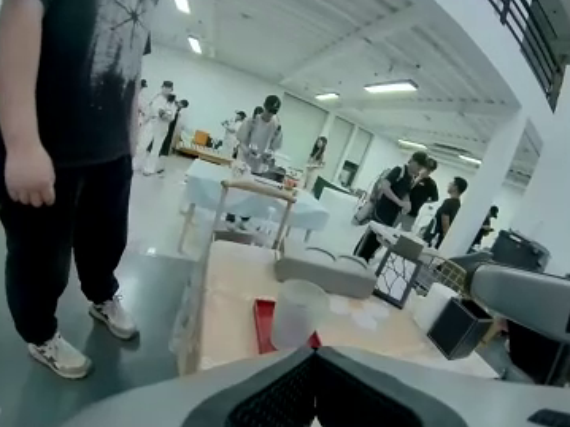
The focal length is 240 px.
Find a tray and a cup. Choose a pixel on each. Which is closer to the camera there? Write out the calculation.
Tray: at (262, 308), depth ≈ 41.9 cm
Cup: at (300, 305), depth ≈ 31.7 cm
Depths: 31.7 < 41.9
Answer: cup
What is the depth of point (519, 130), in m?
2.085
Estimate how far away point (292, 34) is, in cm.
298.0
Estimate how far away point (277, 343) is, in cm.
34.1
